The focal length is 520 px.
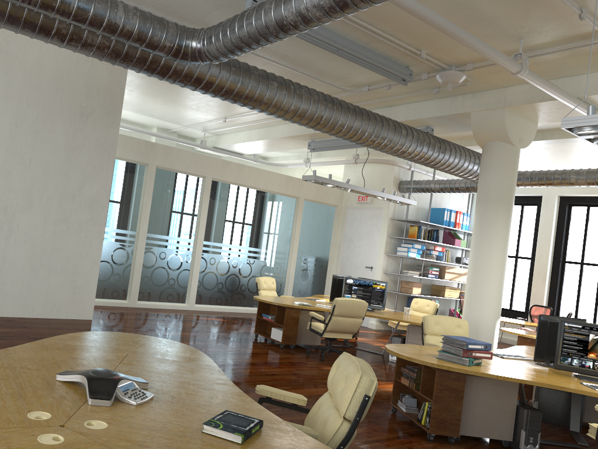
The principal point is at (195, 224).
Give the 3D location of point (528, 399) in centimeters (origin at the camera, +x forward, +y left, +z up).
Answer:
(690, -443, -232)

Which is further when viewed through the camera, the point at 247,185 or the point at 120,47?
the point at 247,185

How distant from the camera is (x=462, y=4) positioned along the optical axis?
5498 mm

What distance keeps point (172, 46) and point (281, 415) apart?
3.78 meters

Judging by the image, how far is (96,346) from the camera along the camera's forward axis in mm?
3641

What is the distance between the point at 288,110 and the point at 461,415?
156 inches

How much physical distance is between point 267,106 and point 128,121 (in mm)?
7716

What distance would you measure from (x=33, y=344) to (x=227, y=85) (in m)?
3.89

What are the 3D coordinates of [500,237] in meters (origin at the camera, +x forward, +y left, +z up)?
(7.84, -4.62, -0.20)

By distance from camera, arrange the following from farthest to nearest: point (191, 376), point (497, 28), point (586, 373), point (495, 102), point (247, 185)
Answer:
point (247, 185)
point (495, 102)
point (497, 28)
point (586, 373)
point (191, 376)

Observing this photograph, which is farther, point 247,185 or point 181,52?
point 247,185

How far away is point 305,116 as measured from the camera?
6856mm

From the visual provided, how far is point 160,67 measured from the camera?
223 inches

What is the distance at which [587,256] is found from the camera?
696 inches

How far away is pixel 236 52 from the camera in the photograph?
16.0 feet

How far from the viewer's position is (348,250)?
544 inches

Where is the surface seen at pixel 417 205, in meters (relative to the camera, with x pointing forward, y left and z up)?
(13.47, -5.77, 0.49)

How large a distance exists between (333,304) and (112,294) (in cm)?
476

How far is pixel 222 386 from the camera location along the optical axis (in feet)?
10.1

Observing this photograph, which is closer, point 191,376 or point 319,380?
point 191,376

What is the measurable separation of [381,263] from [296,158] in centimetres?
401

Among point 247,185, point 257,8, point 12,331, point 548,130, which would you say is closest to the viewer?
point 257,8

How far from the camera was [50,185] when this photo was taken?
8.28 meters
